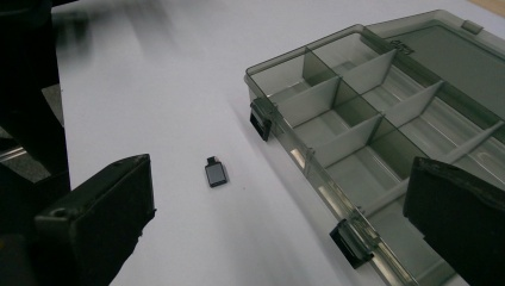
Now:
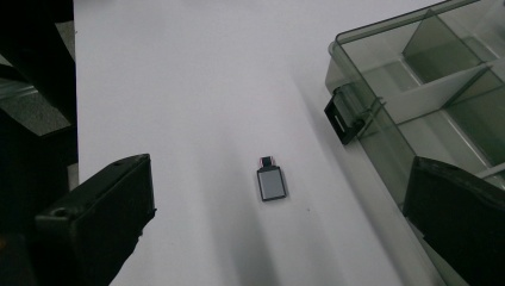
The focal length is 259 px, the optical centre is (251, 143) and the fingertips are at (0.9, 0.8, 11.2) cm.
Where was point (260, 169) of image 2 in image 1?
[207, 165]
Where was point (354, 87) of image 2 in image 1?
[260, 100]
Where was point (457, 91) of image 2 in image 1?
[333, 95]
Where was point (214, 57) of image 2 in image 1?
[170, 94]
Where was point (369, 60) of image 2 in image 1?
[279, 84]
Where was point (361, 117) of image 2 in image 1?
[267, 118]
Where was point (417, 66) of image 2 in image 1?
[312, 84]
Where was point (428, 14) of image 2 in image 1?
[306, 50]
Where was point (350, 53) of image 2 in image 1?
[257, 80]
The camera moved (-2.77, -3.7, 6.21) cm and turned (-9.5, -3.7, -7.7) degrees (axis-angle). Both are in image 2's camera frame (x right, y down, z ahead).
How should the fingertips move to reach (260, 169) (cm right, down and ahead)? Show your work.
Match in image 1: (207, 165)
Lens distortion: small
Without the rotation = (207, 165) rotated by (9.5, 3.7, 7.7) degrees = (224, 117)
Parallax in y = 117 - 169 = -52 px
Pixels from centre = 117 - 143 = -26 px
Depth = (focal length * move down - pixels from centre * move ahead) / parallax = (259 * (-3.7) - (-26) * 6.21) / (-52) = (-958.3 - (-161.46)) / (-52) = -796.84 / (-52) = 15.3 cm
Right of the camera = (x - centre x) * depth / focal length = (260 - 251) * 15.3 / 259 = 0.5 cm
Down from the camera = (y - centre y) * depth / focal length = (169 - 143) * 15.3 / 259 = 1.5 cm
From the fingertips = (right, down, depth) - fingertips = (0.5, 1.5, 15.3) - (0.9, 0.8, 11.2) = (-0.4, 0.7, 4.1) cm
Between the fingers? no
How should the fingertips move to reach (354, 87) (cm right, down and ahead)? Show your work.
Match in image 1: (260, 100)
Lens distortion: small
Without the rotation = (260, 100) rotated by (9.5, 3.7, 7.7) degrees = (286, 57)
Parallax in x = 286 - 354 = -68 px
Pixels from centre = 286 - 251 = 35 px
Depth = (focal length * move right - pixels from centre * move ahead) / parallax = (259 * (-2.77) - 35 * 6.21) / (-68) = (-717.43 - 217.35) / (-68) = -934.78 / (-68) = 13.7 cm
Right of the camera = (x - centre x) * depth / focal length = (354 - 251) * 13.7 / 259 = 5.4 cm
Down from the camera = (y - centre y) * depth / focal length = (87 - 143) * 13.7 / 259 = -3.0 cm
From the fingertips = (right, down, depth) - fingertips = (5.4, -3.0, 13.7) - (0.9, 0.8, 11.2) = (4.5, -3.8, 2.5) cm
Between the fingers? no
